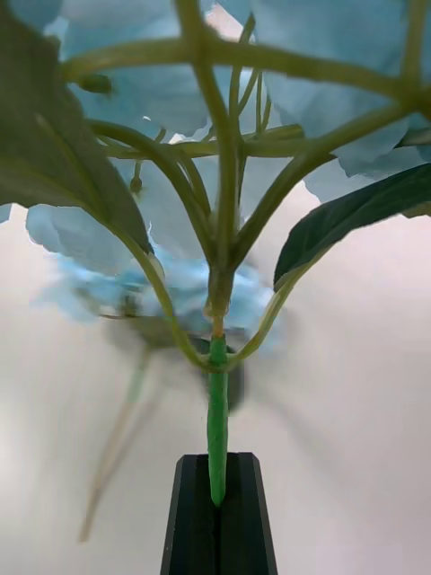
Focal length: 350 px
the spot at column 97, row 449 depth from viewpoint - 12 inches
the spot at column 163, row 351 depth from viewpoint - 11 inches
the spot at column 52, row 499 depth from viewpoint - 13 inches
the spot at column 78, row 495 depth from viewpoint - 12 inches
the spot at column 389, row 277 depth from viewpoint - 8 inches
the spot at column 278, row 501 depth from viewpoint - 9 inches
